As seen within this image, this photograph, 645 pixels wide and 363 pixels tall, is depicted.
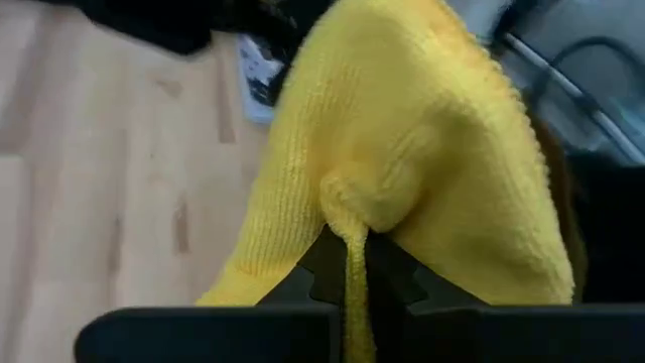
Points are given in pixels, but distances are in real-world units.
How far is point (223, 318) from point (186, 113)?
0.297 meters

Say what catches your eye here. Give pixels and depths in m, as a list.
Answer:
- cloth (353,237): 0.086 m

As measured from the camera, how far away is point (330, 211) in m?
0.090

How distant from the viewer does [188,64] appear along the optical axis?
0.334 meters

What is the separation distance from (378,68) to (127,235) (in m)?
0.205

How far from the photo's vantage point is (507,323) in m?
0.033

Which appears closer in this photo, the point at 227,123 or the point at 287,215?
the point at 287,215

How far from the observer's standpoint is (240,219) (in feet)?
0.836

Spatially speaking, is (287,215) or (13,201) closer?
(287,215)

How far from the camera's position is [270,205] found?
0.310 feet

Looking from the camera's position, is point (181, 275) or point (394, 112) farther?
point (181, 275)

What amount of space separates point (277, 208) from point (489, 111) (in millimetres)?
61

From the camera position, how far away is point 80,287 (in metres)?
0.190

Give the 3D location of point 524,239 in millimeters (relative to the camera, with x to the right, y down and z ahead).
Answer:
(49, 14, 78)

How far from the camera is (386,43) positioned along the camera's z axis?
0.088 metres

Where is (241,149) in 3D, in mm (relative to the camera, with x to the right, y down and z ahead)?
(-73, -30, 295)

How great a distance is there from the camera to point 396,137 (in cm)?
8.5

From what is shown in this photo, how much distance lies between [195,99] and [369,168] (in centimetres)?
26.8
